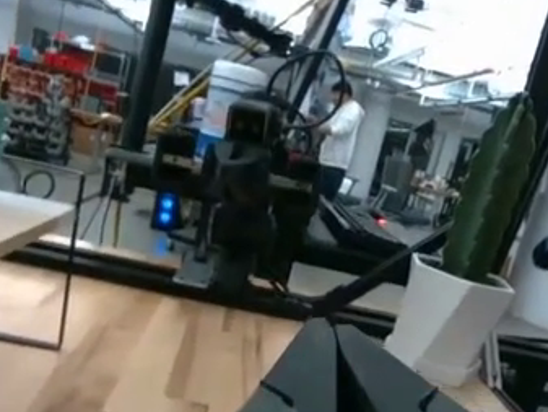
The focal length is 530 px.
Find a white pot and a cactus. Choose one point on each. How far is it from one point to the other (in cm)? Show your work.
White pot: pixel (454, 308), depth ~ 73.7 cm
Cactus: pixel (501, 165), depth ~ 67.5 cm
Difference across the image ~ 19.5 cm
Depth difference = 73.7 - 67.5 = 6.2 cm
Distance = sqrt(difference across the image**2 + depth difference**2) = sqrt(19.5**2 + 6.2**2) = 20.5 cm
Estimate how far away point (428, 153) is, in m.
5.176
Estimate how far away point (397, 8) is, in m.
5.153
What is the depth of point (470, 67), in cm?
509.5
